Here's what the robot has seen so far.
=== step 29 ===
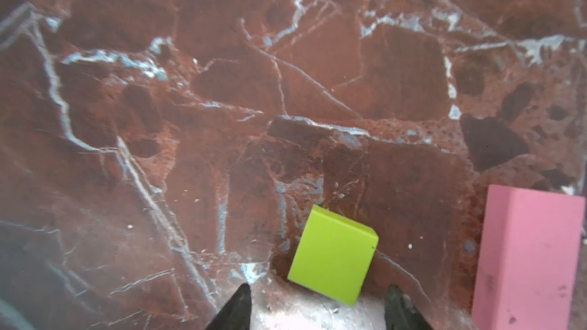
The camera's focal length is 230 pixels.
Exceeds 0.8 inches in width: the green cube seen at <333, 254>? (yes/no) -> yes
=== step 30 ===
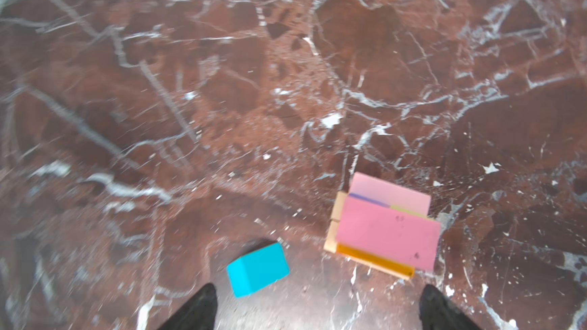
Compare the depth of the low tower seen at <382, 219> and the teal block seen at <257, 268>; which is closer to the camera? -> the low tower
